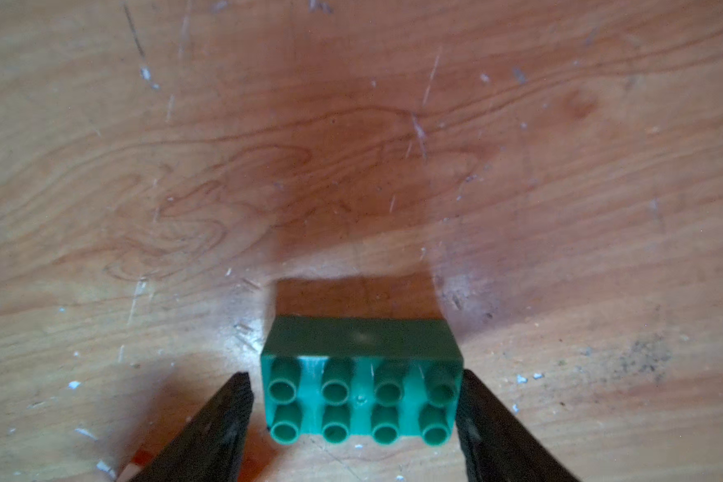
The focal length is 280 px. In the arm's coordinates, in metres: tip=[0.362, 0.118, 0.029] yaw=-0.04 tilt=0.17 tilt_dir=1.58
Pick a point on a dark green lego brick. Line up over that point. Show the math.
Dark green lego brick: at (363, 398)
Spot straight below the gripper: (356, 387)
Offset right in the image ≈ 0.002 m
Offset up in the image ≈ 0.000 m
Image right, in the arm's axes = (cos(yaw), sin(yaw)) = (cos(-0.04), sin(-0.04)) = (0.999, -0.040)
Image up, in the arm's axes = (-sin(yaw), cos(yaw)) = (0.040, 0.999)
Move = offset right * image right + offset up * image up = 0.002 * (0.999, -0.040) + 0.000 * (0.040, 0.999) = (0.002, 0.000) m
Goal = tip + move = (0.362, 0.118) + (0.002, 0.000) = (0.364, 0.118) m
Length of the move = sqrt(0.002^2 + 0.000^2) = 0.002 m
Lined up to begin with (within 0.02 m)? 0.002 < 0.02, so yes
